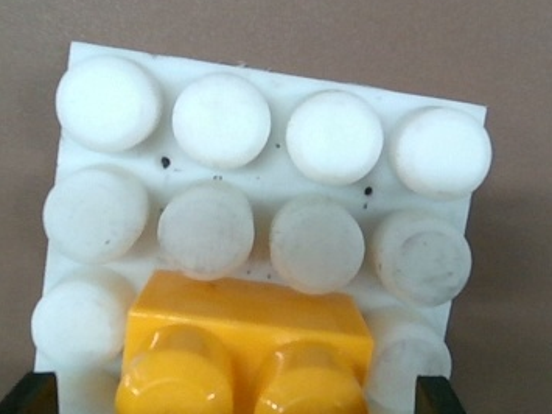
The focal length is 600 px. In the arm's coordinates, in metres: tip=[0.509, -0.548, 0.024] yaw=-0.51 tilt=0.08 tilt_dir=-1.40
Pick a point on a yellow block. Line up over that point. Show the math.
Yellow block: at (243, 377)
Where the gripper would land: (239, 387)
Gap right in the picture ≈ 0.002 m
Gap up in the picture ≈ 0.009 m
Picture right, in the arm's axes = (cos(yaw), sin(yaw)) = (cos(-0.51), sin(-0.51)) = (0.873, -0.488)
Picture up, in the arm's axes = (-sin(yaw), cos(yaw)) = (0.488, 0.873)
Move = gap right × picture right + gap up × picture up = 0.002 × (0.873, -0.488) + 0.009 × (0.488, 0.873) = (0.006, 0.007) m
New position = tip + move = (0.509, -0.548) + (0.006, 0.007) = (0.515, -0.541) m
Length of the move = √(0.006² + 0.007²) = 0.009 m
Lined up before moving (within 0.02 m)? 0.009 < 0.02, so yes
